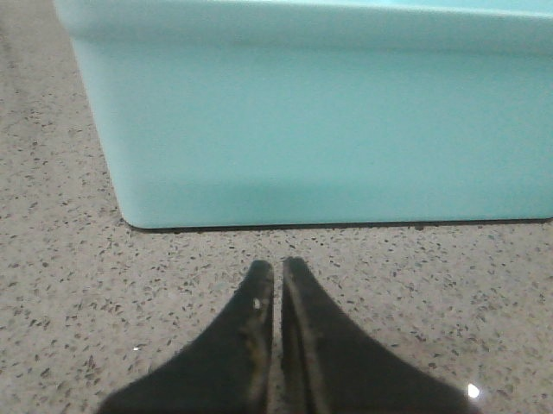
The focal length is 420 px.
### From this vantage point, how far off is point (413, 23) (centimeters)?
14 centimeters

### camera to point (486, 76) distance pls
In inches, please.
6 inches

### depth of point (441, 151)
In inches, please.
7 inches

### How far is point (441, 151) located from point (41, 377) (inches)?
7 inches

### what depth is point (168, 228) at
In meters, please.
0.19 meters

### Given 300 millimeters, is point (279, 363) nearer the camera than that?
yep

